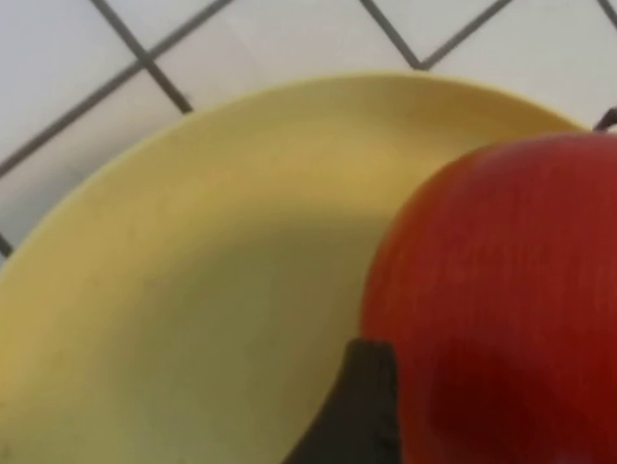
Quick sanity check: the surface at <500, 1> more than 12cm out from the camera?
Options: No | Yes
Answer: Yes
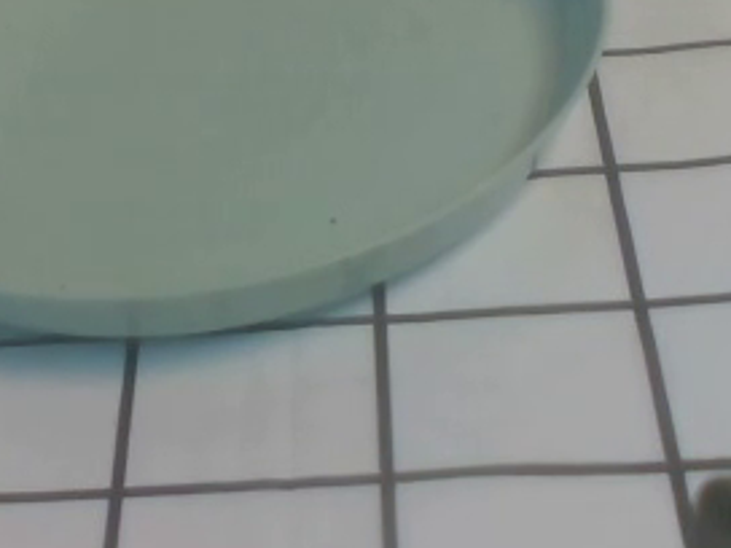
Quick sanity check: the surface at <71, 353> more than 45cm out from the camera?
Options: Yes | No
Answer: No
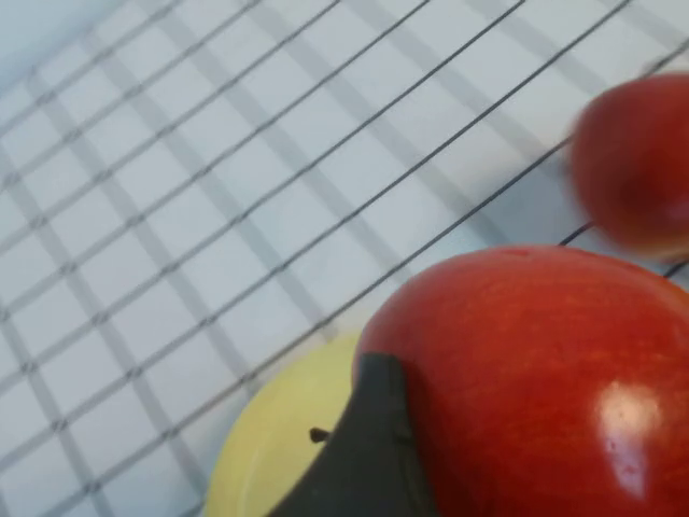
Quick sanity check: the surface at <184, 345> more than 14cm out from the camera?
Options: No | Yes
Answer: Yes
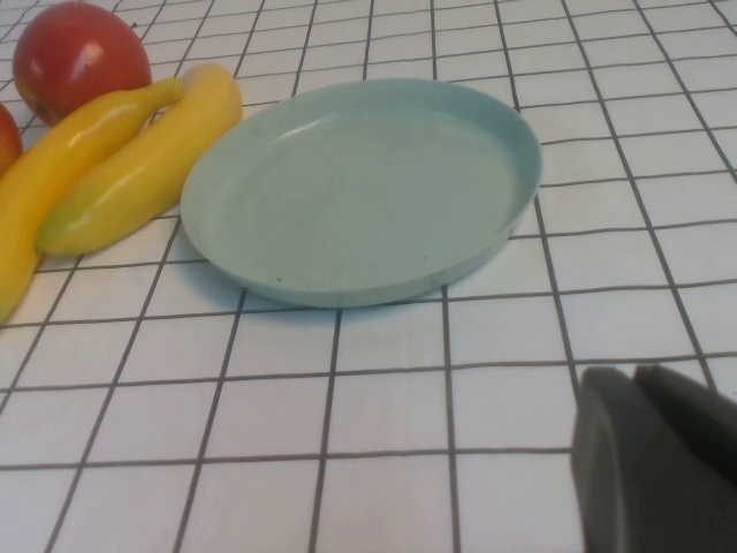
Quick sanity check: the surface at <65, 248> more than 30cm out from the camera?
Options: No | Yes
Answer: Yes
